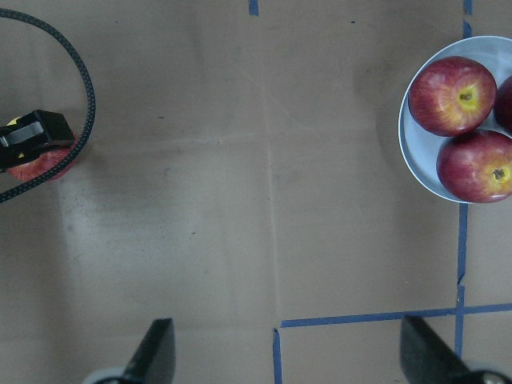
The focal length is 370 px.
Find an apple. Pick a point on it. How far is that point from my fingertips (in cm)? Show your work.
Where the fingertips would meet: at (285, 326), depth ≈ 16.0 cm
Apple: at (452, 94), depth ≈ 35.3 cm
Ahead = object depth - fingertip depth = 35.3 - 16.0 = 19.3 cm
Right of the fingertips ≈ 17.4 cm
Down from the fingertips ≈ -15.2 cm
Straight-line distance = sqrt(ahead^2 + right^2 + down^2) = sqrt(19.3^2 + 17.4^2 + (-15.2)^2) = 30.1 cm
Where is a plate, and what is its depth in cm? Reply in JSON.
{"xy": [420, 146], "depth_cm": 42.2}
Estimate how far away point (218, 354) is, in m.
0.478
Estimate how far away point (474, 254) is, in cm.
45.8
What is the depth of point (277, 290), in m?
0.464
